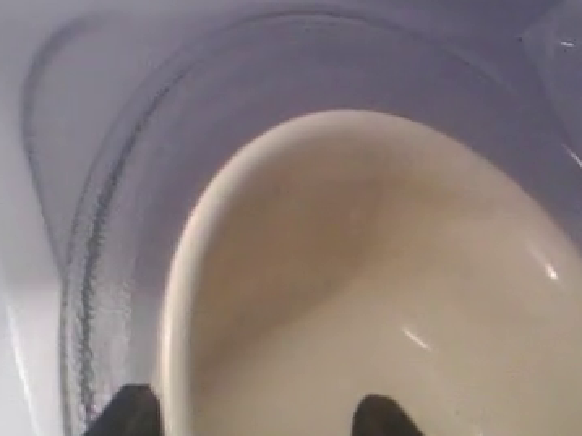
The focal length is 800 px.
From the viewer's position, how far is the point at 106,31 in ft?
0.721

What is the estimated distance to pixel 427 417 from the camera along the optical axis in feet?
0.571

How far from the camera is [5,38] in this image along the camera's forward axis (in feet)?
0.653

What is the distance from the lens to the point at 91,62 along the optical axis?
212 mm

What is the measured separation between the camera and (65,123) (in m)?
0.197

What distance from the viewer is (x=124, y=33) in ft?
0.733

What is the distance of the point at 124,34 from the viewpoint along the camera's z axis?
22.3cm

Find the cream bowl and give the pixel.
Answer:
(441, 375)
